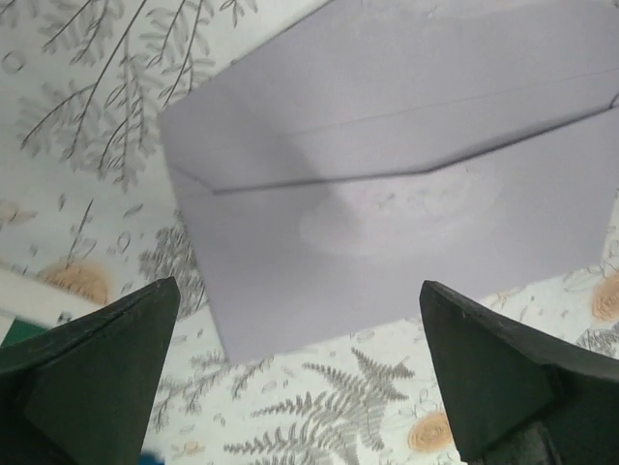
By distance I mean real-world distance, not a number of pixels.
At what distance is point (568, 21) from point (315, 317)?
174 mm

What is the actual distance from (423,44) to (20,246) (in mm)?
181

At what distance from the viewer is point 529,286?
240 mm

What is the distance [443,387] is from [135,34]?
0.155m

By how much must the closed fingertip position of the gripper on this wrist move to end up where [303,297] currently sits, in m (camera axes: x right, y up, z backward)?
(0.001, -0.012, -0.057)

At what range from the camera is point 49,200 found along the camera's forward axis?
15.9 centimetres

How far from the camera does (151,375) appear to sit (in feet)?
0.401

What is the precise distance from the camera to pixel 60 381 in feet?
0.254

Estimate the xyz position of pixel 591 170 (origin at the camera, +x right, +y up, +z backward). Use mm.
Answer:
(145, 32, -215)

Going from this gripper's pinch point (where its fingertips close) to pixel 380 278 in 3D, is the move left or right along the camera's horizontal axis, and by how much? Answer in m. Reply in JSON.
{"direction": "right", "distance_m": 0.041}

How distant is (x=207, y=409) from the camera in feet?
0.733

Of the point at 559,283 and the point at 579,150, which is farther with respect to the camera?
the point at 559,283

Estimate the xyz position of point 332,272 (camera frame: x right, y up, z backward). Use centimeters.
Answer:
(1.1, -2.0, -20.4)

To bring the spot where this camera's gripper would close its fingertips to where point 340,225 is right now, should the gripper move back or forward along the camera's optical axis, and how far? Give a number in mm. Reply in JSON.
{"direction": "forward", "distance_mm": 45}

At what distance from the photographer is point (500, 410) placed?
90 mm

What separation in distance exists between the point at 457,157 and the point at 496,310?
4.03 inches

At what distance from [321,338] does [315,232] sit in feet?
0.206

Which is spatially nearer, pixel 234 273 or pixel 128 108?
pixel 128 108

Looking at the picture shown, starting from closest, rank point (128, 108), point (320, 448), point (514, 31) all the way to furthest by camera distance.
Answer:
point (128, 108) → point (514, 31) → point (320, 448)

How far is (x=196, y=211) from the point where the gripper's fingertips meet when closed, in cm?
5.8

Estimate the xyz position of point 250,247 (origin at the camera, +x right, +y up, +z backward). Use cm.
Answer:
(-2.7, -0.7, -18.8)

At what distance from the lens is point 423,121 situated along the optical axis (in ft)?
0.595

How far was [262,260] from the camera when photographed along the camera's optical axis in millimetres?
192

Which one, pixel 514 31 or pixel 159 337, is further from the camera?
pixel 514 31

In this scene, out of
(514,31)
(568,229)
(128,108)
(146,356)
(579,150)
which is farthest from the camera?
(568,229)

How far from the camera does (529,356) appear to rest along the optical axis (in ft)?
0.263

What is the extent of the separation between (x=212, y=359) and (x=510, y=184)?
17.3 centimetres
